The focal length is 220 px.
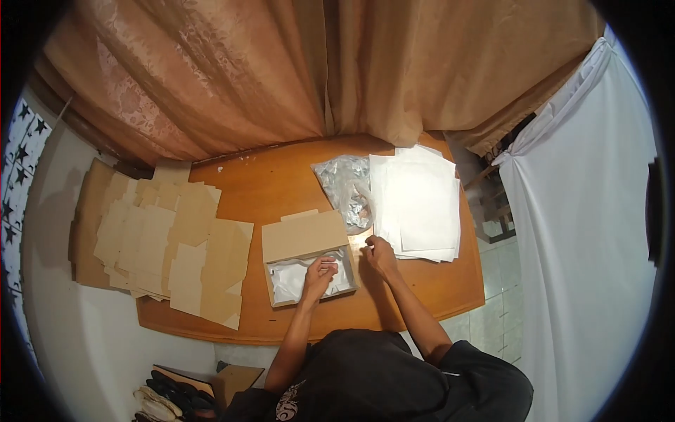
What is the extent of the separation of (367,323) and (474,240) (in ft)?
1.67

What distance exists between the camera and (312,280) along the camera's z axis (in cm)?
49.9

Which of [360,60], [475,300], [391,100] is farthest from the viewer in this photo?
[475,300]

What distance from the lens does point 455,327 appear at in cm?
119.7

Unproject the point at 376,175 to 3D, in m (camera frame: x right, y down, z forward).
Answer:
(0.166, -0.135, 0.780)

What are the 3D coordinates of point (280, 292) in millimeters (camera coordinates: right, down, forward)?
(-163, 258, 647)

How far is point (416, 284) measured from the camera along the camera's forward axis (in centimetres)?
66.7

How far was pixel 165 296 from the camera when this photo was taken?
0.62 meters

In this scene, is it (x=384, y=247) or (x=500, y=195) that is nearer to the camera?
(x=384, y=247)

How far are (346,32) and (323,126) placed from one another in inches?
16.44

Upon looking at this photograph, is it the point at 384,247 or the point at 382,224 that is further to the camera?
the point at 382,224

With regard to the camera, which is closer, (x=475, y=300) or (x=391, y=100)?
(x=391, y=100)

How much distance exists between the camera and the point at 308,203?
76.4 cm

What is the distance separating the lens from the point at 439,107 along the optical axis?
0.68 m

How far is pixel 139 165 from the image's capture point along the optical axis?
74.4 centimetres

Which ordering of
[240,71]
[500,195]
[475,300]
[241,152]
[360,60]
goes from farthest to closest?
[500,195], [241,152], [475,300], [360,60], [240,71]

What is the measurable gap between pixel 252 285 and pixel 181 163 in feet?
2.08

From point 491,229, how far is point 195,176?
77.17 inches

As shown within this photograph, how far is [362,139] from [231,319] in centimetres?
86.7

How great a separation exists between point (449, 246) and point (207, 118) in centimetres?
91.1

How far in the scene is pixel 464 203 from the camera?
0.74m

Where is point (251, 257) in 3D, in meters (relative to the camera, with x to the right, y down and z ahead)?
(-0.285, 0.161, 0.720)

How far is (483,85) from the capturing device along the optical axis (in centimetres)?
49.8
